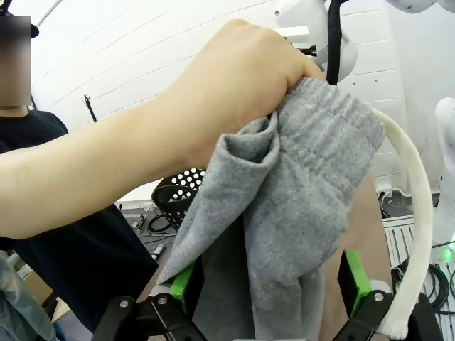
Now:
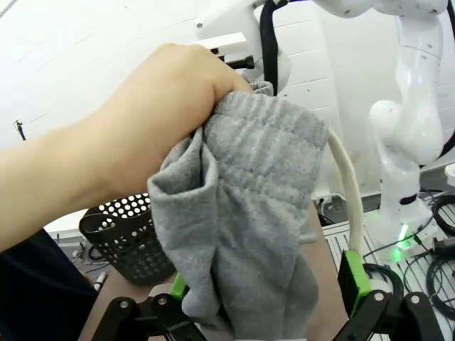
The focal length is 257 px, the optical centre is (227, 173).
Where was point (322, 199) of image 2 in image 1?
[383, 192]
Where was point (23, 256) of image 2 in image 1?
[92, 220]
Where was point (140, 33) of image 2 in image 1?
[209, 16]
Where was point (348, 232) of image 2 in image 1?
[404, 227]
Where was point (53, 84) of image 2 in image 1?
[122, 62]
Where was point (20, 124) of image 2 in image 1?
[88, 99]
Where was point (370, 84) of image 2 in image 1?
[436, 80]
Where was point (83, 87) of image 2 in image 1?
[152, 65]
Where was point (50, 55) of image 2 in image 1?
[118, 34]
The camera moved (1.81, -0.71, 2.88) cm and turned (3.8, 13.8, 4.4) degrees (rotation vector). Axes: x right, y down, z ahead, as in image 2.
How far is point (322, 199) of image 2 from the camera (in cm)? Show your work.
In image 1: (383, 192)
Lens distortion: too large to triangulate
Depth ~ 179.7 cm
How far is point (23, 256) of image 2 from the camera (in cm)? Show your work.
In image 1: (92, 220)
Lens distortion: too large to triangulate
Depth ~ 42.2 cm
